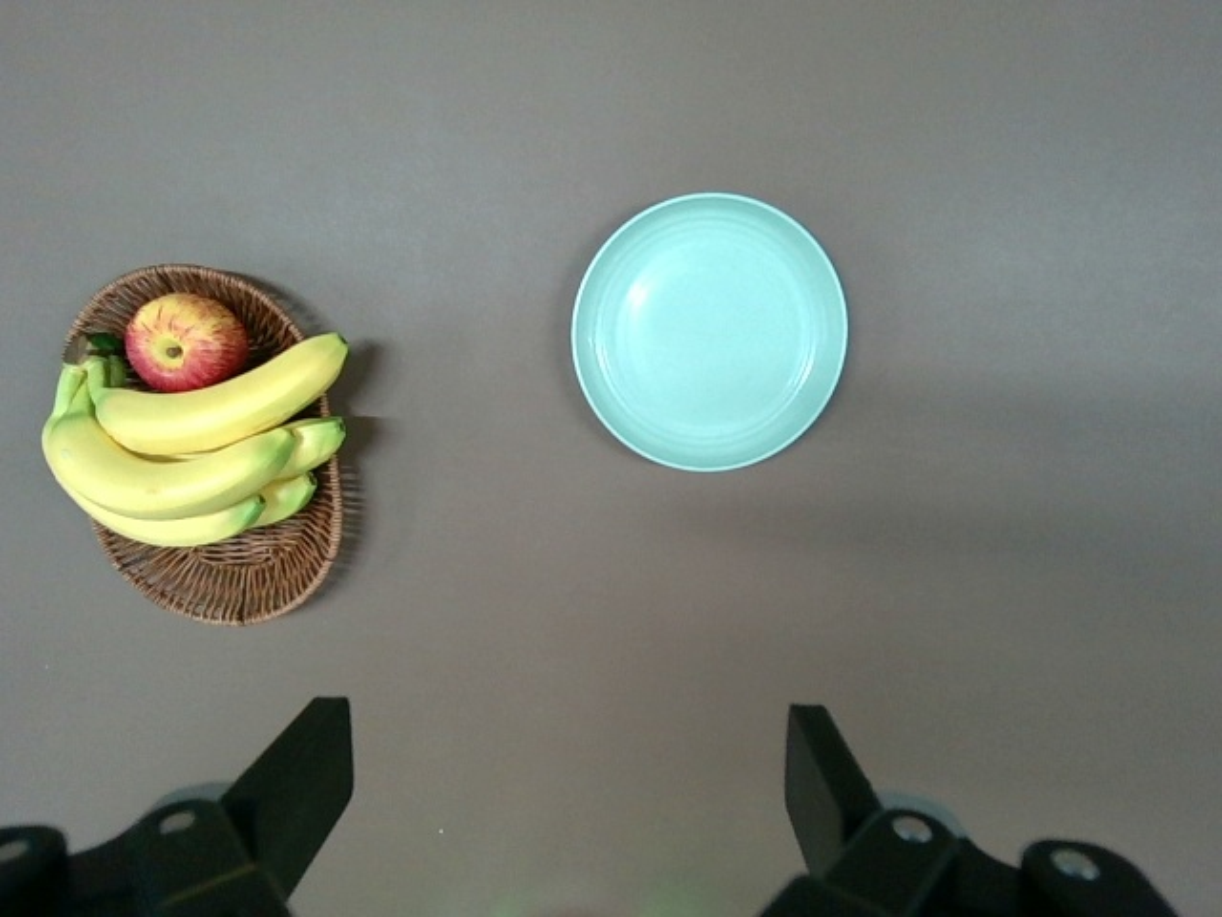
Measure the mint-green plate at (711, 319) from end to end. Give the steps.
Physical span ≈ 19.9 cm
Endpoints: (709, 193), (709, 470)
Span in pixels = 470 - 193 = 277 px
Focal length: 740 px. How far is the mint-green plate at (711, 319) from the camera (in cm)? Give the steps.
Depth = focal length · physical span / span in pixels = 740 · 19.9 / 277 = 53.2 cm
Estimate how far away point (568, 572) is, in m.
0.603
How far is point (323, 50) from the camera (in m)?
0.524
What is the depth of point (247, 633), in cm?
62.6
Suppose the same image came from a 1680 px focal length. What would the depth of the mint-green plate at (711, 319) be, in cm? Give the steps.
Depth = focal length · physical span / span in pixels = 1680 · 19.9 / 277 = 120.7 cm
